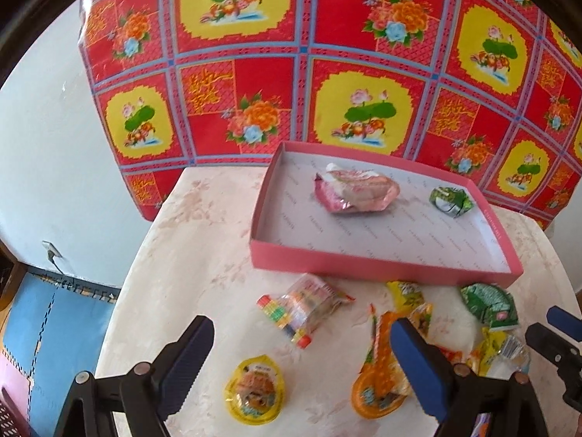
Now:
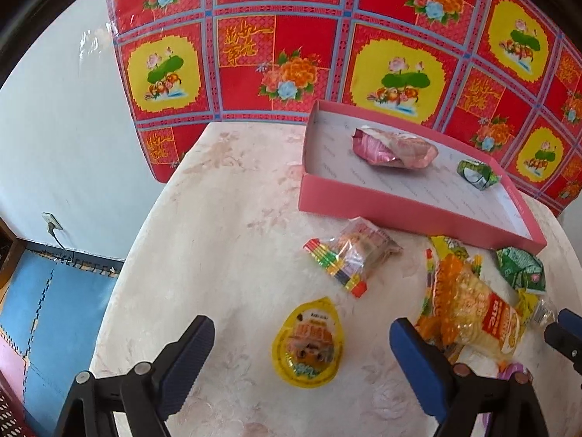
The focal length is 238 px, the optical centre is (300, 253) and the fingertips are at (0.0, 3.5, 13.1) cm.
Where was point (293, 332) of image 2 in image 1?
[241, 381]
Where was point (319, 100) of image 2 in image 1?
[284, 141]
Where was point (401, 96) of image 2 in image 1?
[367, 129]
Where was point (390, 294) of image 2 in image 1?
[336, 344]
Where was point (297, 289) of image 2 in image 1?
[250, 341]
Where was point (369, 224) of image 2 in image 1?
[316, 280]
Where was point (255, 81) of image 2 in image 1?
[222, 127]
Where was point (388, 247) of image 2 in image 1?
[335, 300]
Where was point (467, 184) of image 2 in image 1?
[439, 214]
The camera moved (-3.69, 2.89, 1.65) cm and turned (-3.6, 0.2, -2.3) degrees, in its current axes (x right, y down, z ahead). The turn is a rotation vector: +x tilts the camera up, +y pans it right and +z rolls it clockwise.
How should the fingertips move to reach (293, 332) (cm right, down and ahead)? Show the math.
Match in image 1: (241, 381)
Lens distortion: too large to triangulate
Depth by eye: about 11.6 cm
Right of the camera: about -0.3 cm
Down from the camera: about 4.0 cm
From the fingertips = (right, down, depth) - fingertips = (-0.3, 4.0, 11.6) - (0.0, 3.5, 13.1) = (-0.3, 0.5, -1.5) cm
Between the fingers? yes
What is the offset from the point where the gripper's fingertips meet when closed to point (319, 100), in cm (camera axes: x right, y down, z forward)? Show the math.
Match in image 1: (284, 141)
Lens distortion: too large to triangulate
Depth by eye: about 23.9 cm
Right of the camera: about 2.2 cm
Down from the camera: about -18.0 cm
From the fingertips = (right, down, depth) - fingertips = (2.2, -18.0, 23.9) - (0.0, 3.5, 13.1) = (2.2, -21.5, 10.8) cm
Between the fingers? no
